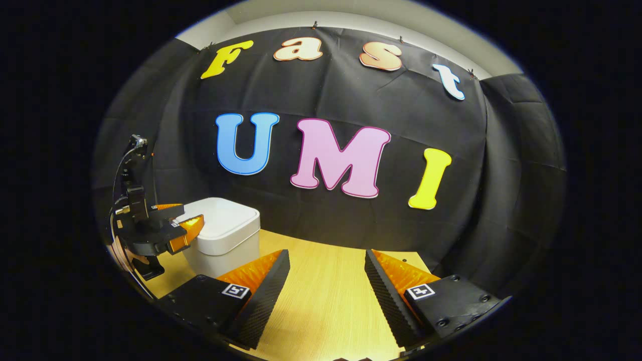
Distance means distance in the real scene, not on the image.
distance point column 288, row 191 to point column 228, row 139:
0.389 m
distance point column 389, row 213 to point column 423, row 233:
0.268 m
distance point column 231, row 246 to point column 209, row 220:
0.088 m
